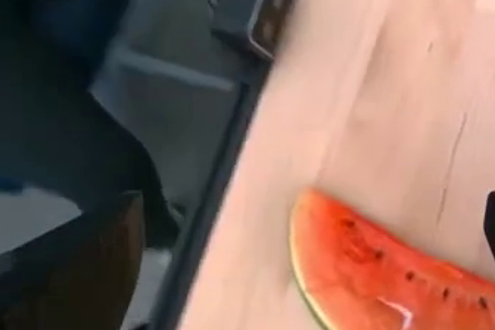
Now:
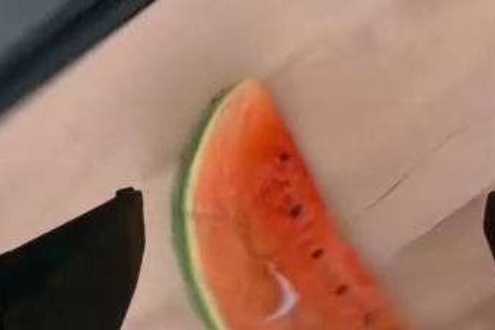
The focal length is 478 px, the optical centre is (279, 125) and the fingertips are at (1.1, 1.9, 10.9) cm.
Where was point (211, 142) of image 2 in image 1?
[295, 240]
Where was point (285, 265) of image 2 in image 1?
[390, 294]
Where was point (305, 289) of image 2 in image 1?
[415, 304]
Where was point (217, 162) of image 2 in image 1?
[306, 251]
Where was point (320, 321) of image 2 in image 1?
[442, 322]
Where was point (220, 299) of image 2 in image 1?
out of view
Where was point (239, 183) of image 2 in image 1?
[327, 256]
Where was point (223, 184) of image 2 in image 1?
[316, 262]
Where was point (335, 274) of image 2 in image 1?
[434, 284]
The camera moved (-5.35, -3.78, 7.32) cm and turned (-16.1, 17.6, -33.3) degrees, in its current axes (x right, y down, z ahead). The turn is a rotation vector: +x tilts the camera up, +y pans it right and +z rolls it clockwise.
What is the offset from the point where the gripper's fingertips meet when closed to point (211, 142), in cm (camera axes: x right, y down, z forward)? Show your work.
In image 1: (295, 240)
Lens distortion: small
Without the rotation = (295, 240) rotated by (16.1, -17.6, 33.3) degrees = (124, 59)
Shift in x = 124 - 211 = -87 px
Pixels from centre = 124 - 279 = -155 px
Depth = (focal length * move right - pixels from centre * move ahead) / shift = (478 * (-5.35) - (-155) * 7.32) / (-87) = (-2557.3 - (-1134.6)) / (-87) = -1422.7 / (-87) = 16.4 cm
Right of the camera = (x - centre x) * depth / focal length = (211 - 279) * 16.4 / 478 = -2.3 cm
Down from the camera = (y - centre y) * depth / focal length = (142 - 125) * 16.4 / 478 = 0.6 cm
Offset = (right, down, depth) - fingertips = (-2.3, 0.6, 16.4) - (1.1, 1.9, 10.9) = (-3.4, -1.3, 5.5) cm
Between the fingers? no
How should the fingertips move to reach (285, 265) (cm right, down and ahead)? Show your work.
In image 1: (390, 294)
Lens distortion: small
Without the rotation = (390, 294) rotated by (16.1, -17.6, 33.3) degrees = (179, 149)
Shift in y = 149 - 265 = -116 px
Pixels from centre = 149 - 125 = 24 px
Depth = (focal length * move down - pixels from centre * move ahead) / shift = (478 * (-3.78) - 24 * 7.32) / (-116) = (-1806.84 - 175.68) / (-116) = -1982.52 / (-116) = 17.1 cm
Right of the camera = (x - centre x) * depth / focal length = (285 - 279) * 17.1 / 478 = 0.2 cm
Down from the camera = (y - centre y) * depth / focal length = (265 - 125) * 17.1 / 478 = 5.0 cm
Offset = (right, down, depth) - fingertips = (0.2, 5.0, 17.1) - (1.1, 1.9, 10.9) = (-0.9, 3.1, 6.2) cm
Between the fingers? no
